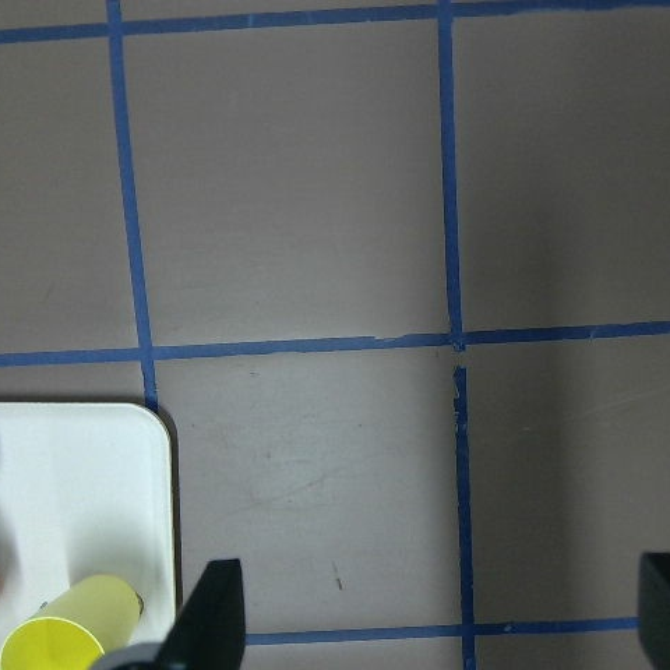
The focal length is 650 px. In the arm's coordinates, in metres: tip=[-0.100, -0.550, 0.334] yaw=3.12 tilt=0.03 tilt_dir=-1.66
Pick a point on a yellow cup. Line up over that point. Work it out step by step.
Yellow cup: pixel (91, 620)
Spot straight below the gripper: (406, 376)
Error right in the picture ≈ -0.225 m
Error up in the picture ≈ -0.160 m
Picture right, in the arm's axes = (cos(yaw), sin(yaw)) = (cos(3.12), sin(3.12)) = (-1.000, 0.022)
Picture up, in the arm's axes = (-sin(yaw), cos(yaw)) = (-0.022, -1.000)
Move = error right × picture right + error up × picture up = -0.225 × (-1.000, 0.022) + (-0.160) × (-0.022, -1.000) = (0.229, 0.155) m
Target = tip + move = (-0.100, -0.550) + (0.229, 0.155) = (0.129, -0.395) m
Length of the move = √(0.229² + 0.155²) = 0.277 m
Lined up before the move (within 0.02 m)? 0.277 ≥ 0.02, so no
